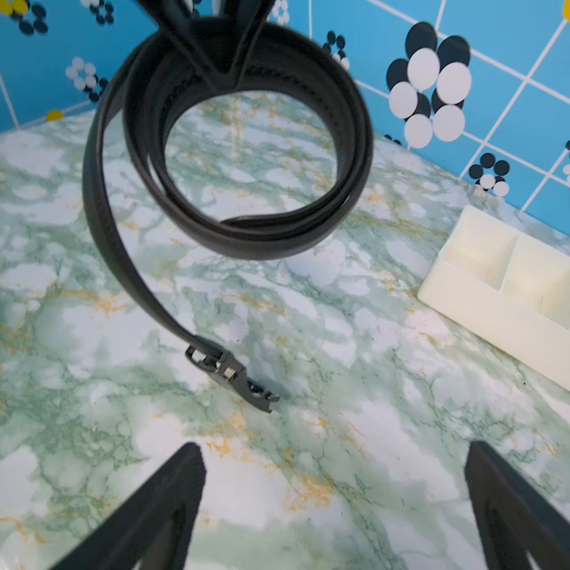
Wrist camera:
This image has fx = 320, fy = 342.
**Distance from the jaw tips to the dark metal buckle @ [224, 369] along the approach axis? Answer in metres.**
0.130

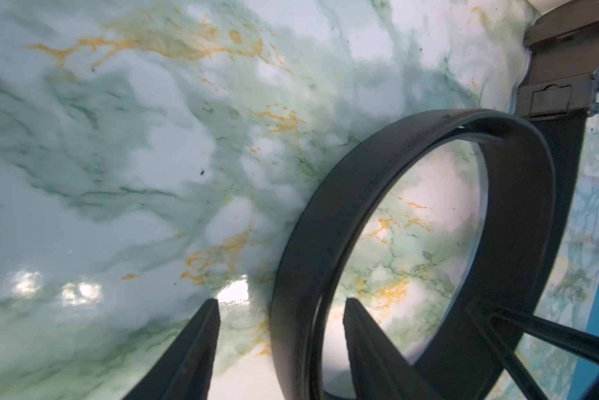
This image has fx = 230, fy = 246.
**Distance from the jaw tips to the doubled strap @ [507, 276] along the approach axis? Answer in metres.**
0.068

